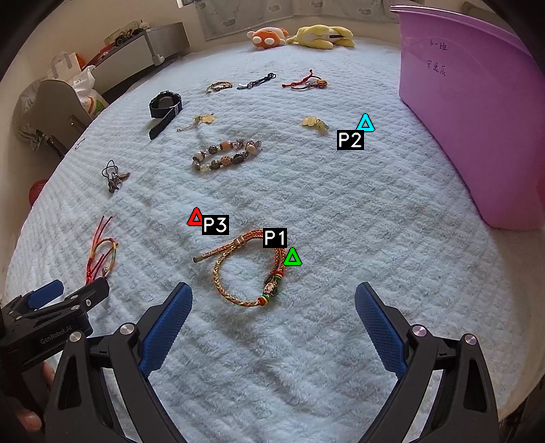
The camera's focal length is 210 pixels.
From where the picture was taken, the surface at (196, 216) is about 17 cm away.
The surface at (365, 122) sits 23 cm from the camera.
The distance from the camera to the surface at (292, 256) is 15 cm.
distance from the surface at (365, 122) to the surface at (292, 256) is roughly 21 cm
